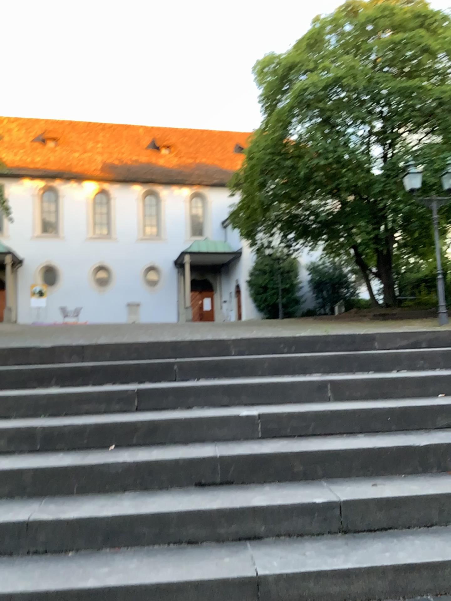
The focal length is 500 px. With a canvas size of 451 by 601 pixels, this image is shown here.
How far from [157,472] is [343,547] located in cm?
97

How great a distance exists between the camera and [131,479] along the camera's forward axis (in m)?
2.52

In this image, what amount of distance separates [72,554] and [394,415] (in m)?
1.91

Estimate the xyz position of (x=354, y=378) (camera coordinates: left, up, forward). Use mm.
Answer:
(-876, -566, 3387)

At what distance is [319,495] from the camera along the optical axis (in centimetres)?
234

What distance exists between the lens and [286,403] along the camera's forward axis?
317 centimetres

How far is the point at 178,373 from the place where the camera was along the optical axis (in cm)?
357

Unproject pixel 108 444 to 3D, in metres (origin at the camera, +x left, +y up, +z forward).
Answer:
(0.65, -0.83, 2.79)

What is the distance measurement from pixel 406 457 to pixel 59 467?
182 centimetres

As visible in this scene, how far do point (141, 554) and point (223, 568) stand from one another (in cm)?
38

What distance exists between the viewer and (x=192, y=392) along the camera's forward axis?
332cm

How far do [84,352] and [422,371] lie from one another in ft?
8.04

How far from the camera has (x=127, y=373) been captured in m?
3.54

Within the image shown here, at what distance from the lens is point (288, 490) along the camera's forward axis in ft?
7.88

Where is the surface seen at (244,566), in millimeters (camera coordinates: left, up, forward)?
(-77, -1055, 1952)

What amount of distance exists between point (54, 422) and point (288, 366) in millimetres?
1625

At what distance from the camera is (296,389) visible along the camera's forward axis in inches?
131

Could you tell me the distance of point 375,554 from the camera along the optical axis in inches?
79.8
